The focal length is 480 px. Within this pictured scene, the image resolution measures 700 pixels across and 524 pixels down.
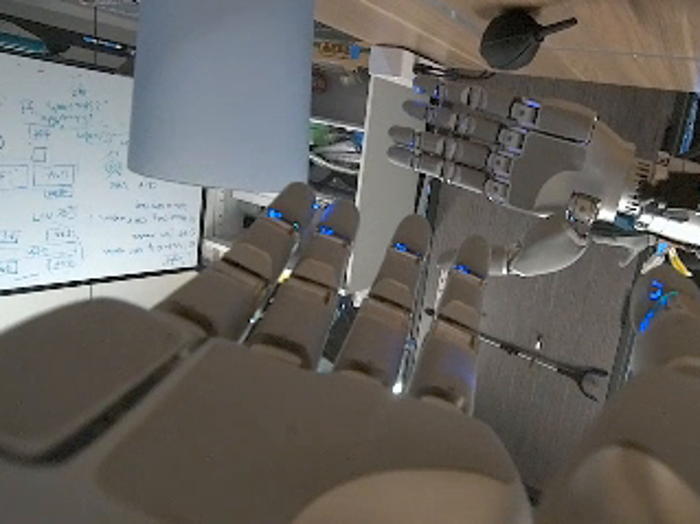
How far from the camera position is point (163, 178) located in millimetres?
245

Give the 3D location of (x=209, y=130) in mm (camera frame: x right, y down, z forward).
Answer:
(-60, -55, 236)

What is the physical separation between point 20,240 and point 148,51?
200.6cm

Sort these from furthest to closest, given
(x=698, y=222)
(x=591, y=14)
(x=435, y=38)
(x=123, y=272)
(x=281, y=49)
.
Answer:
(x=123, y=272)
(x=435, y=38)
(x=591, y=14)
(x=698, y=222)
(x=281, y=49)

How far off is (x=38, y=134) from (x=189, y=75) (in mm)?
1947

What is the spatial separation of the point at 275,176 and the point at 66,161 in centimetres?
198.1

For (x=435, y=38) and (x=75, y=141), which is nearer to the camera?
(x=435, y=38)

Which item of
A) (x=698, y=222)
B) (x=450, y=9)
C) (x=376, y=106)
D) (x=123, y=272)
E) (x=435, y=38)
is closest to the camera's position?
(x=698, y=222)

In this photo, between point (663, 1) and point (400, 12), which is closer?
point (663, 1)

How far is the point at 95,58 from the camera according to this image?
1958 mm

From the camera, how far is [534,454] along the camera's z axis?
2.03 m

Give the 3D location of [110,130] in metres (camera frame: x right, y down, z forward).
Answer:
(-0.851, -0.454, 2.031)

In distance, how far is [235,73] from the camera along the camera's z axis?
0.759 ft

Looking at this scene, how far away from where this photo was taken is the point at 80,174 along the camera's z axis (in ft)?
6.60

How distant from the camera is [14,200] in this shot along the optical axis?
1.92 metres

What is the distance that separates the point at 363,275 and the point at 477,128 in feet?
5.51

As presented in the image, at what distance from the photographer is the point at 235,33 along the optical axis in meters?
0.23

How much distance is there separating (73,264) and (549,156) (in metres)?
2.09

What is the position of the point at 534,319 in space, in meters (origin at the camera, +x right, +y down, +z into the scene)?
(0.781, 0.223, 1.932)

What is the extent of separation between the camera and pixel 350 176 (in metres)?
2.24

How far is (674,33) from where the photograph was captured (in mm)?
415

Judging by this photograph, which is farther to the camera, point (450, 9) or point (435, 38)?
point (435, 38)

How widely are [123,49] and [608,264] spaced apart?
6.466ft
